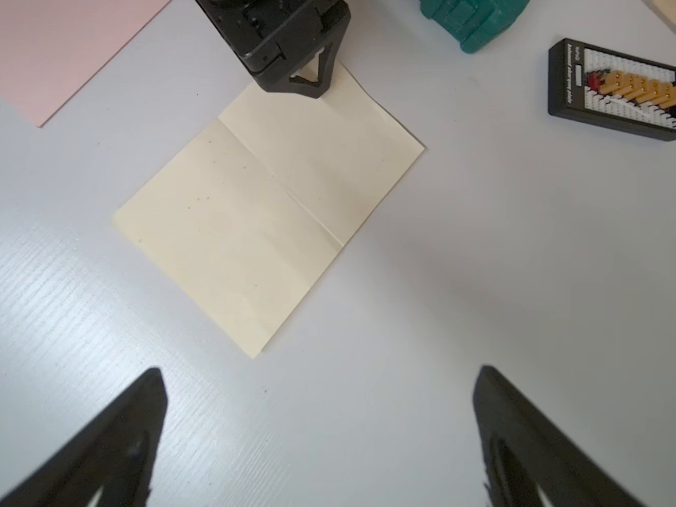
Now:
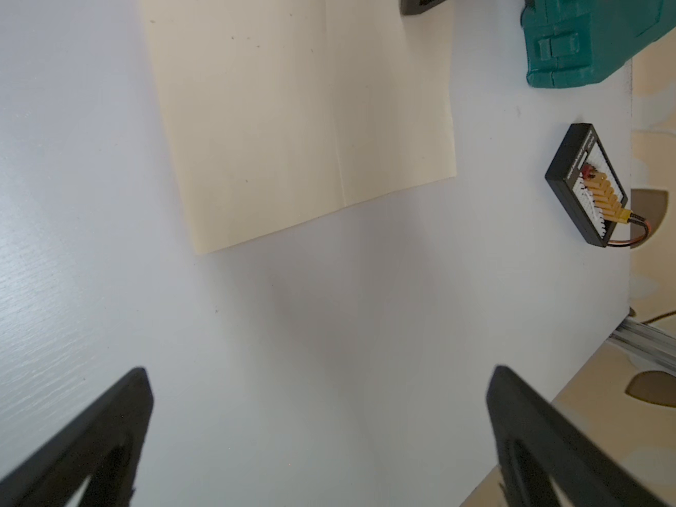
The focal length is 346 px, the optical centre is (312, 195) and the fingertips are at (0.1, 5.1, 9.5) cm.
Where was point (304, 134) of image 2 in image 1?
[273, 221]
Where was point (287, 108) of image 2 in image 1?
[249, 213]
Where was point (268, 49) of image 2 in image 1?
[212, 188]
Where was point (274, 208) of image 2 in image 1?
[282, 287]
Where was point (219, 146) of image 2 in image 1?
[216, 270]
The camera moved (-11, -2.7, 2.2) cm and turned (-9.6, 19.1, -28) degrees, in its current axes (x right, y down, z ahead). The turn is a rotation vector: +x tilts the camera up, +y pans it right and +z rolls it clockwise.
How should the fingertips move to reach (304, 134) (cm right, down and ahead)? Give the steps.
Match in image 1: (273, 221)
Lens distortion: small
With the camera's turn undone = (273, 221) rotated by (9.6, -19.1, 28) degrees = (157, 111)
Disparity in x = 157 − 304 = -147 px
Pixels from centre = 157 − 312 = -155 px
Depth = (focal length × move right − pixels from centre × move ahead) ÷ disparity = (346 × (-11) − (-155) × 2.2) ÷ (-147) = (-3806 − (-341)) ÷ (-147) = -3465 ÷ (-147) = 23.6 cm
Right of the camera ≈ -0.6 cm
Down from the camera ≈ -3.8 cm
From the fingertips = (right, down, depth) − fingertips = (-0.6, -3.8, 23.6) − (0.1, 5.1, 9.5) = (-0.7, -8.9, 14.1) cm
Between the fingers? no
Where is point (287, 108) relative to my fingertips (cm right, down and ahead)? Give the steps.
Match in image 1: (249, 213)
Lens distortion: small
With the camera's turn undone = (249, 213) rotated by (9.6, -19.1, 28) degrees = (134, 88)
Disparity in x = 134 − 287 = -153 px
Pixels from centre = 134 − 312 = -178 px
Depth = (focal length × move right − pixels from centre × move ahead) ÷ disparity = (346 × (-11) − (-178) × 2.2) ÷ (-153) = (-3806 − (-391.6)) ÷ (-153) = -3414.4 ÷ (-153) = 22.3 cm
Right of the camera ≈ -1.7 cm
Down from the camera ≈ -5.3 cm
From the fingertips = (right, down, depth) − fingertips = (-1.7, -5.3, 22.3) − (0.1, 5.1, 9.5) = (-1.8, -10.4, 12.8) cm
Between the fingers? no
